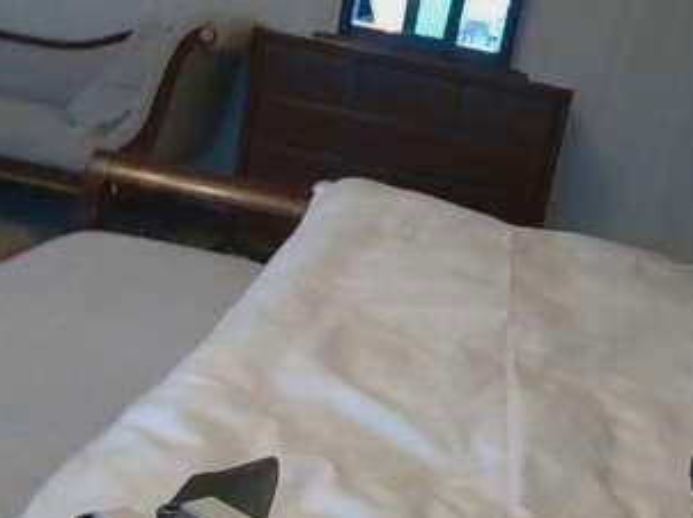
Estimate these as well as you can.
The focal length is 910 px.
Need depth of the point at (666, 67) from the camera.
About 354.8cm

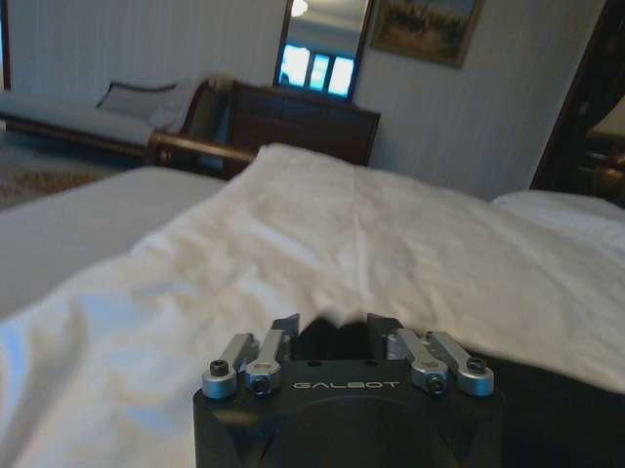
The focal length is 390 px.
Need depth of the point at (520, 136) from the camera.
About 343.1cm

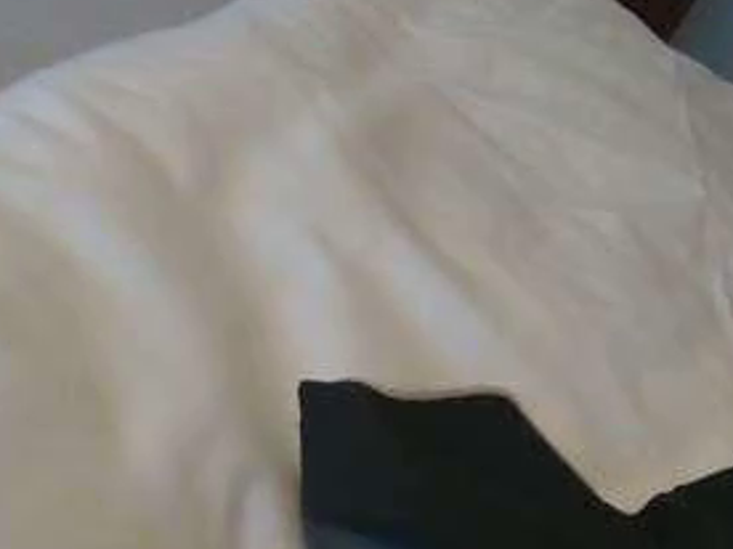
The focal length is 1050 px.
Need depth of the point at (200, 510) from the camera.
About 21.2cm

